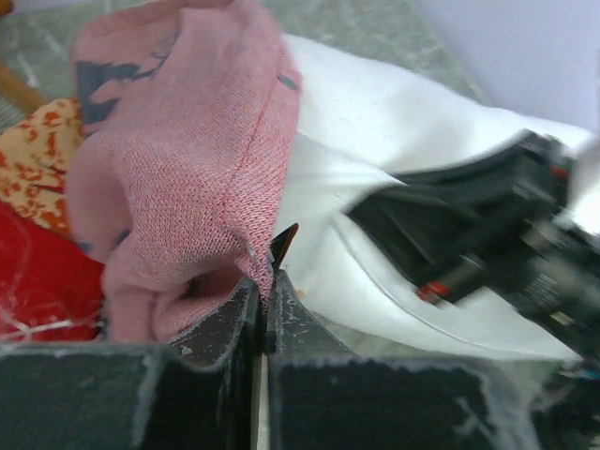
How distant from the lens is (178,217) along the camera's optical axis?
0.485ft

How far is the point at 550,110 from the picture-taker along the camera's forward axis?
667 mm

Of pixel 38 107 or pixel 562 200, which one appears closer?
pixel 562 200

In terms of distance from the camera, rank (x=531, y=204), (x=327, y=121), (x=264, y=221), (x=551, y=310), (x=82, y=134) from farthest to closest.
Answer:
(x=82, y=134)
(x=327, y=121)
(x=551, y=310)
(x=531, y=204)
(x=264, y=221)

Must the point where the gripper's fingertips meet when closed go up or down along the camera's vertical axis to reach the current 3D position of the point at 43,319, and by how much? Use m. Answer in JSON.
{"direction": "down", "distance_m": 0.058}

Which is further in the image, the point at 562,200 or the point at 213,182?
the point at 562,200

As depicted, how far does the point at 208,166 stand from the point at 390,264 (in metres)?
0.16

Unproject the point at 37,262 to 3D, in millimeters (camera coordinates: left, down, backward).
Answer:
(220, 31, -329)

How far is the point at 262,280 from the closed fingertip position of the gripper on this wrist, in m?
0.02

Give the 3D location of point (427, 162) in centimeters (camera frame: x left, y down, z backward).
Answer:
(-9.3, -4.6, -30.2)

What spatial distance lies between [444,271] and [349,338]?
23.2 centimetres

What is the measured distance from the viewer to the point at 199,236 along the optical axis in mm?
145

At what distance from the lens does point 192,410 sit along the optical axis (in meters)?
0.04

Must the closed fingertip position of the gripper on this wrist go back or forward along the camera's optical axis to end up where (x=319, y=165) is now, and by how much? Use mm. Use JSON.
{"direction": "forward", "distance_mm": 100}

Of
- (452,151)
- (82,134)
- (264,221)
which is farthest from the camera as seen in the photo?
(82,134)

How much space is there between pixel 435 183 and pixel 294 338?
0.600 ft

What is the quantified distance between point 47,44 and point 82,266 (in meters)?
0.28

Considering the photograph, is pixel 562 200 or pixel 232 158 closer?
pixel 232 158

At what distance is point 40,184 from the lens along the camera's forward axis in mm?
357

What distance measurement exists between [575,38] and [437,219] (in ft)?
1.83

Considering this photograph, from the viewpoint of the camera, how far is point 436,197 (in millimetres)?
229

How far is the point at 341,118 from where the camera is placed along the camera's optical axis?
11.24 inches

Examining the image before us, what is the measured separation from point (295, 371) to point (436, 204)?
213 mm

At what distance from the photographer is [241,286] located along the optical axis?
12.0 cm

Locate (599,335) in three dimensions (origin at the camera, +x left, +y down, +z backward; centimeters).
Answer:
(-15.9, 5.9, -21.8)

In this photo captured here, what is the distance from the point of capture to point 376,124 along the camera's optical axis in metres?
0.30

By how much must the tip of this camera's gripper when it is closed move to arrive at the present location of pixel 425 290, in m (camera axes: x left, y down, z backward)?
(-0.088, 0.021, -0.101)
